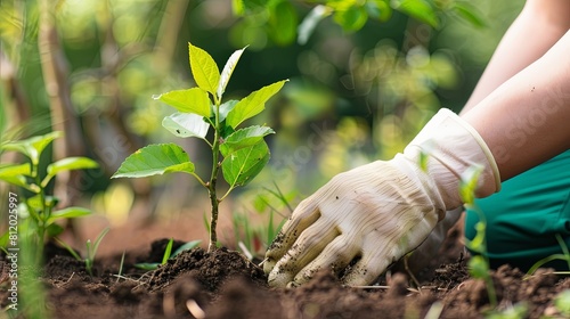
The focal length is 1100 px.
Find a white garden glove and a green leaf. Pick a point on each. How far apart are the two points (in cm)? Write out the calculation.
White garden glove: at (380, 207), depth ~ 93.1 cm
Green leaf: at (155, 162), depth ~ 89.2 cm
Offset in the image plane ~ 19.0 cm
Depth offset = 93.1 - 89.2 = 3.9 cm
Total distance = sqrt(offset in the image plane**2 + depth offset**2) = sqrt(19.0**2 + 3.9**2) = 19.4 cm
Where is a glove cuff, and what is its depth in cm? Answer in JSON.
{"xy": [454, 156], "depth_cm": 93.1}
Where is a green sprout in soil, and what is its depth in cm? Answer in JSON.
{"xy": [203, 119], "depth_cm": 90.5}
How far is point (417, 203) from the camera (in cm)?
94.1
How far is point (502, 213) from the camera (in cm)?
114.9
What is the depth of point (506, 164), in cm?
93.8
